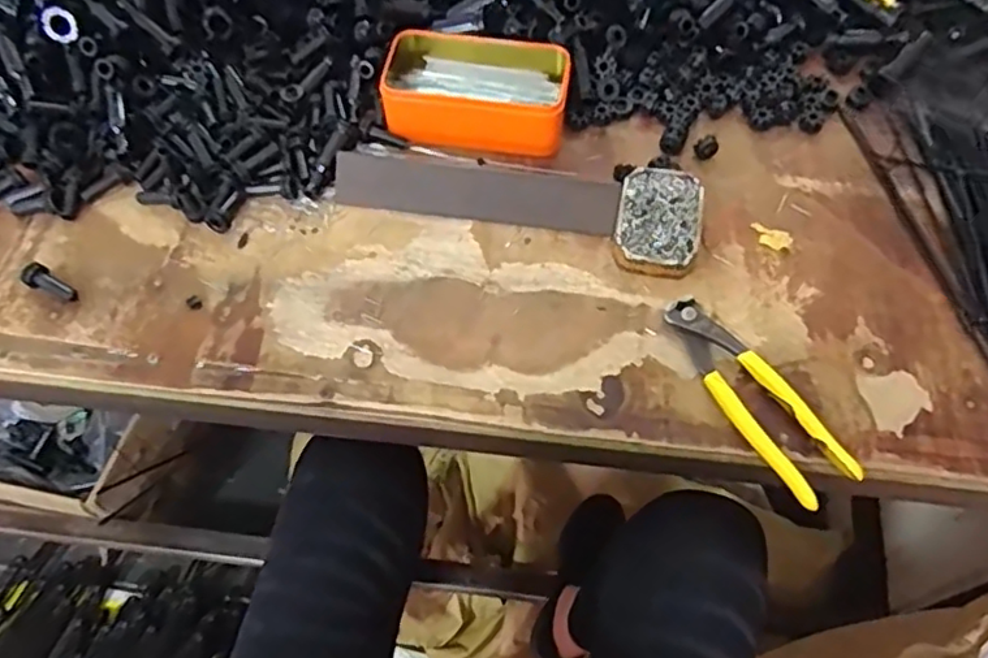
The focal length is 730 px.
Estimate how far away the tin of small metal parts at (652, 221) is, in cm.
54.9
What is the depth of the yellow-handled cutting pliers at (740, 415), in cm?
49.3
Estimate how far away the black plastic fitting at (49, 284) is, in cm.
52.6
